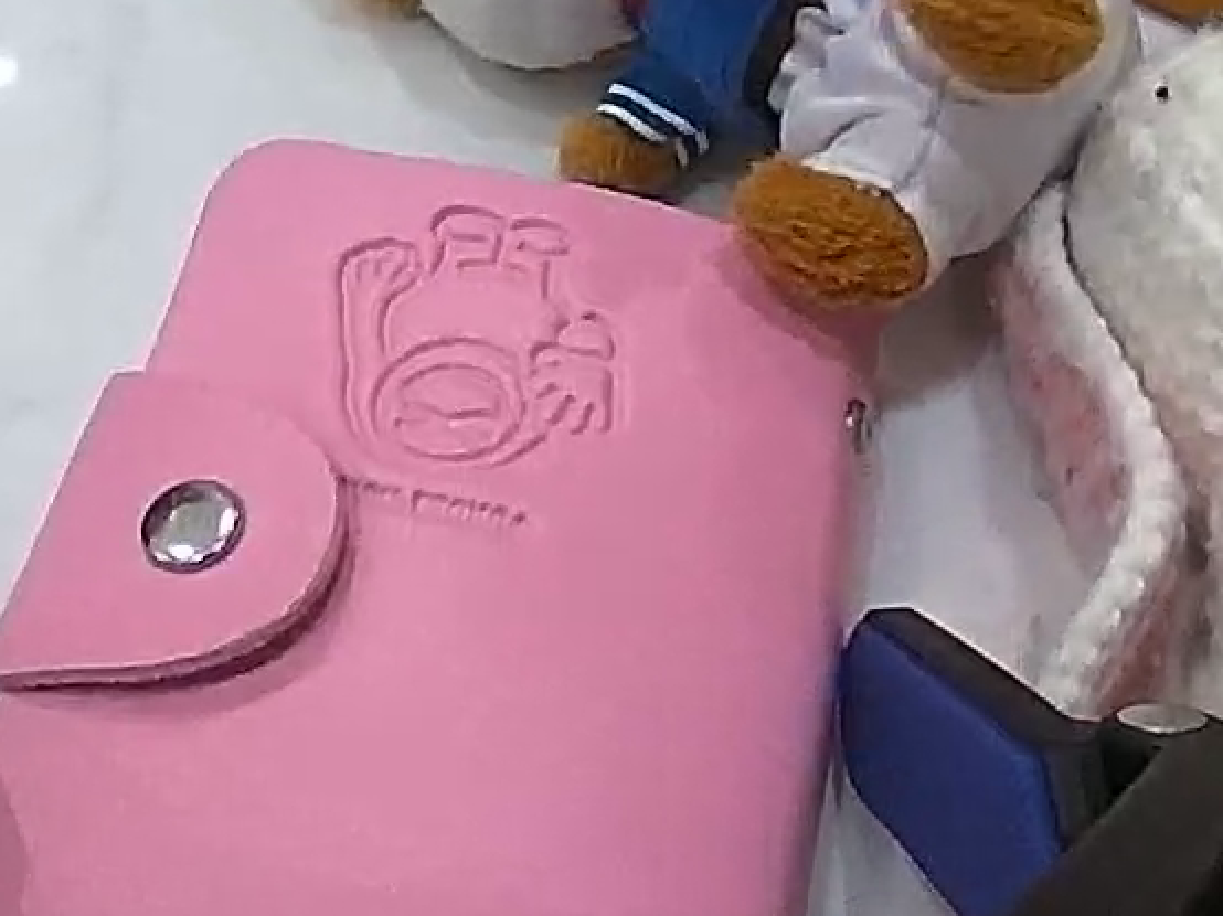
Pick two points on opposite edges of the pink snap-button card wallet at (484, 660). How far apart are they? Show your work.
Actual span ≈ 7.4 cm
Edge pixels: (16, 580), (832, 721)
Span in the image = sqrt((832 - 16)^2 + (721 - 580)^2) = 828 px
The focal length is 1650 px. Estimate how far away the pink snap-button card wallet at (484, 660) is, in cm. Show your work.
Depth = focal length * actual span / span in the image = 1650 * 7.4 / 828 = 14.7 cm
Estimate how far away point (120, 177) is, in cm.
21.2
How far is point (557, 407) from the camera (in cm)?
15.8
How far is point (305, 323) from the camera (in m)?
0.16
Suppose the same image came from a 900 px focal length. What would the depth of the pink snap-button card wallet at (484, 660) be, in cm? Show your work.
Depth = focal length * actual span / span in the image = 900 * 7.4 / 828 = 8.0 cm
